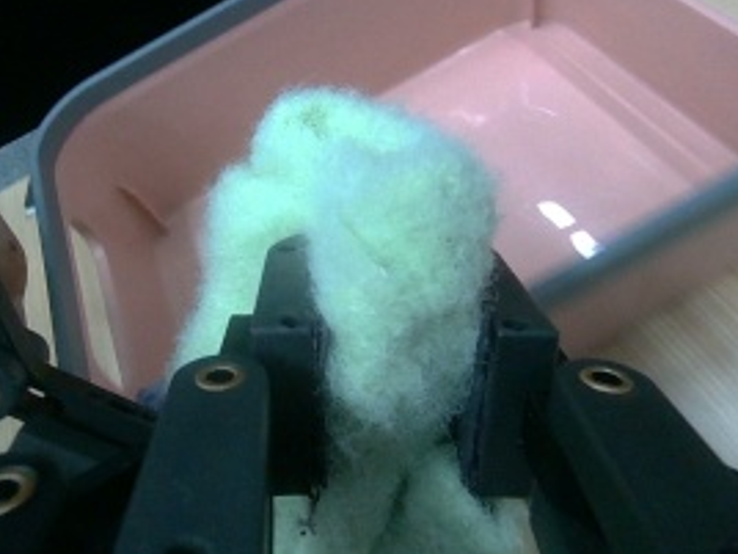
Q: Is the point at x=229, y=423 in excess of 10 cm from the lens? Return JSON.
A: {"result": false}
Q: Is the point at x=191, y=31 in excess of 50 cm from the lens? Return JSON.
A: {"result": false}
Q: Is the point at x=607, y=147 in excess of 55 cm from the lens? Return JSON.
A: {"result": false}
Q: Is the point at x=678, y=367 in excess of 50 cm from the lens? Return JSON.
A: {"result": false}
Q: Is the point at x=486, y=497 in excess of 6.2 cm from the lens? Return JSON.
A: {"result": true}
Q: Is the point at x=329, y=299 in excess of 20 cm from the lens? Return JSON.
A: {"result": false}
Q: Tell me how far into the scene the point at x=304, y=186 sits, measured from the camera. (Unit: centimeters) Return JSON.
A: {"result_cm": 8}
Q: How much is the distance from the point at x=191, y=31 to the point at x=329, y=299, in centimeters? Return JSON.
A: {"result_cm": 23}
